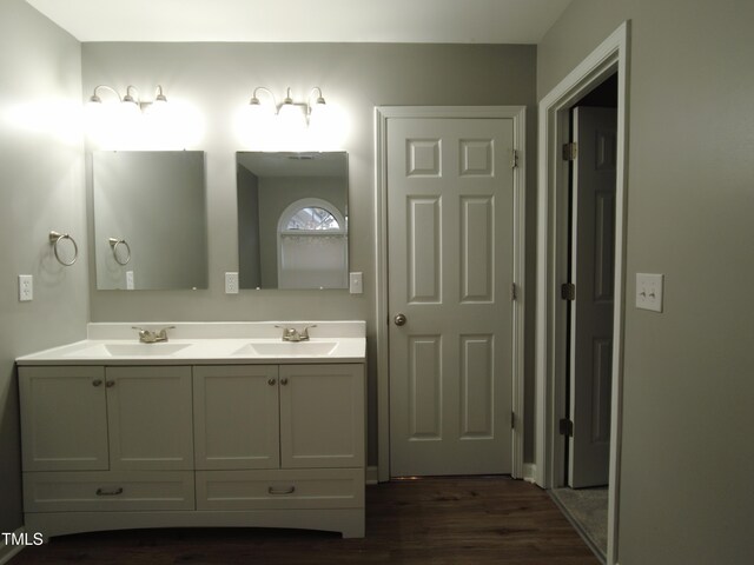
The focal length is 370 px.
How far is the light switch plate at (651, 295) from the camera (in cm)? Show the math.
Edges: (649, 273), (649, 311)
Physical size: about 12.9 cm
Size in pixels = 311 - 273 = 38 px
Depth = focal length * physical size / size in pixels = 370 * 12.9 / 38 = 125.6 cm
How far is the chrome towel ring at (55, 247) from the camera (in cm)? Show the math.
Edges: (54, 230), (67, 266)
Physical size: about 19.6 cm
Size in pixels = sqrt((67 - 54)^2 + (266 - 230)^2) = 38 px
Depth = focal length * physical size / size in pixels = 370 * 19.6 / 38 = 190.8 cm
